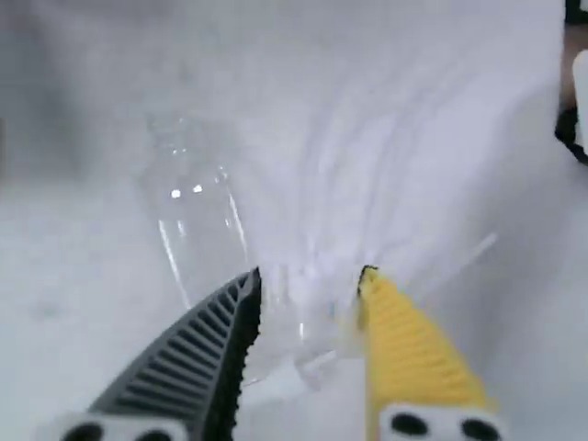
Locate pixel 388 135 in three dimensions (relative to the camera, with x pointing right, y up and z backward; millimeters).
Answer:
(41, 38, -183)

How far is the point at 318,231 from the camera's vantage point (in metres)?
0.197

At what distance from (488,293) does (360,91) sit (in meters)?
0.125

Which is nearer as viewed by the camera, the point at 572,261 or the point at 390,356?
the point at 390,356

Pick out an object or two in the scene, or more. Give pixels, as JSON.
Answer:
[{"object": "capless clear bottle", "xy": [194, 216]}]

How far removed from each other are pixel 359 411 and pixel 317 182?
140mm

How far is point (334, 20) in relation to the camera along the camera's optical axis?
165mm

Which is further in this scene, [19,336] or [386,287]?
[19,336]

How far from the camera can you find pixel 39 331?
0.681 ft

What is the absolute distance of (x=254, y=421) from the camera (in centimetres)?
23.8

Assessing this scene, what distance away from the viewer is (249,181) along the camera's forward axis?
0.189m

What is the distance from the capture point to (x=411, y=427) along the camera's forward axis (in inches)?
2.90

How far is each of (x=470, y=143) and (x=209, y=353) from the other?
14.9 cm

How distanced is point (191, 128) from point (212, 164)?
18 mm

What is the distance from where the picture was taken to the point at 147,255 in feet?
0.654

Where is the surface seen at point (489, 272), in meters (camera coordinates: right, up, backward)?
(0.099, -0.025, -0.213)

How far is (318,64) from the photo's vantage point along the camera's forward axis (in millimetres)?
171

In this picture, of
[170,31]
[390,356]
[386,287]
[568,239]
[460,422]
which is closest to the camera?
[460,422]
